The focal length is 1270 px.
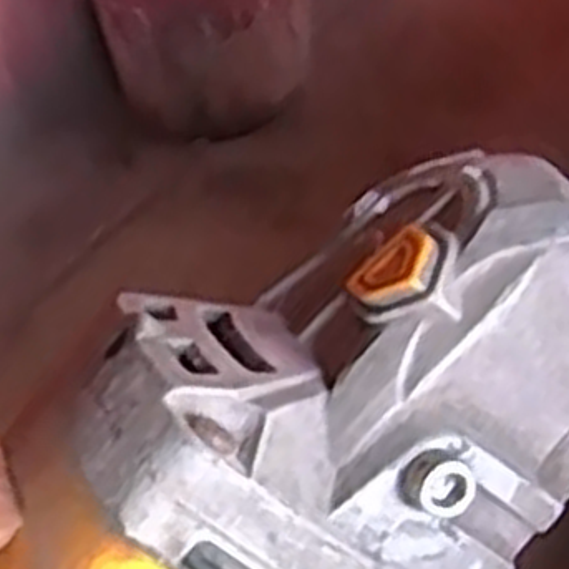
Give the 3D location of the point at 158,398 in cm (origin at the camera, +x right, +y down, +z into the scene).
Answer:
(-2.1, 1.9, 21.6)

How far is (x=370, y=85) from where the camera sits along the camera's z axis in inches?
63.13

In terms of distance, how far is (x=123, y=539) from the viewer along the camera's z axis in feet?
0.683

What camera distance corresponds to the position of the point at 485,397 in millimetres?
223

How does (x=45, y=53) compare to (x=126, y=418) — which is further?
(x=45, y=53)

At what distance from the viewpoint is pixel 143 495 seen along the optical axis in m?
0.208

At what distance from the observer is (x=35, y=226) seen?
4.106ft

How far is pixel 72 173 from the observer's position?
132.7cm

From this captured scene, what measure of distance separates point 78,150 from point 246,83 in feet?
0.606

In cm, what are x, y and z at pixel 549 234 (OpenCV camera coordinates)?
(4.7, -0.9, 22.5)

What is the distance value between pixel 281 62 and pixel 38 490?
1122 millimetres

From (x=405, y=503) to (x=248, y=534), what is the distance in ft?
0.092

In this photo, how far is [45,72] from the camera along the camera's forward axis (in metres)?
1.354

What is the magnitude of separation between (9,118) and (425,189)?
1.146 metres

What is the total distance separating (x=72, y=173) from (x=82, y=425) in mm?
1122

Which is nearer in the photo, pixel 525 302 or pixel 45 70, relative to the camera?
pixel 525 302

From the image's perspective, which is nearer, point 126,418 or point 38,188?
point 126,418

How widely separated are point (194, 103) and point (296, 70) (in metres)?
0.109

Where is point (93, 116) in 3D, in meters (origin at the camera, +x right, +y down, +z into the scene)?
(-0.195, -0.171, 1.345)

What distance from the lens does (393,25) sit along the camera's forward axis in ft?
5.266

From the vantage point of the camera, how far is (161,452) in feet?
0.686
